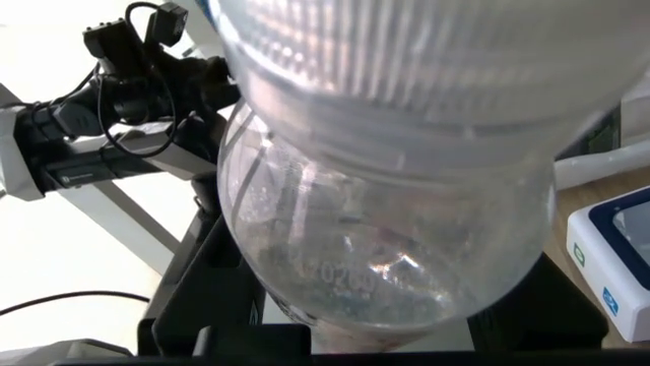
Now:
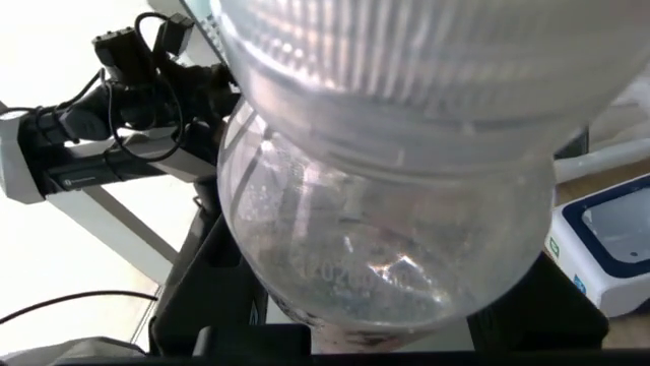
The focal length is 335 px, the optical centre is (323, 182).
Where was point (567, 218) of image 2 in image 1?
[594, 221]
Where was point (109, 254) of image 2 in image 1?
[119, 249]
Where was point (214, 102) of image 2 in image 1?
[206, 94]
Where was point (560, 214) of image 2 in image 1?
[586, 216]
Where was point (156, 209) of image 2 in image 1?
[166, 205]
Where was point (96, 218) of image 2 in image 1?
[107, 212]
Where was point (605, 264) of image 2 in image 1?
[641, 277]
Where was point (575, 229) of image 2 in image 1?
[604, 234]
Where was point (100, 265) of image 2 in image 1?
[110, 260]
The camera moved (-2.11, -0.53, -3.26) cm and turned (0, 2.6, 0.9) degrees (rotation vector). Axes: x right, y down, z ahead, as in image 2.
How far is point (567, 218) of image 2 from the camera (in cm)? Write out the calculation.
Match in image 1: (594, 221)
Lens distortion: small
Without the rotation = (594, 221) rotated by (0, -2.6, -0.9) degrees = (570, 216)
Parallax in x = 570 - 567 = 3 px, too small to triangulate
Estimated depth ≈ 31.2 cm
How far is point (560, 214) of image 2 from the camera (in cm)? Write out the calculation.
Match in image 1: (586, 216)
Lens distortion: small
Without the rotation = (586, 216) rotated by (0, -2.6, -0.9) degrees = (563, 211)
Parallax in x = 563 - 560 = 3 px, too small to triangulate
Estimated depth ≈ 31.8 cm
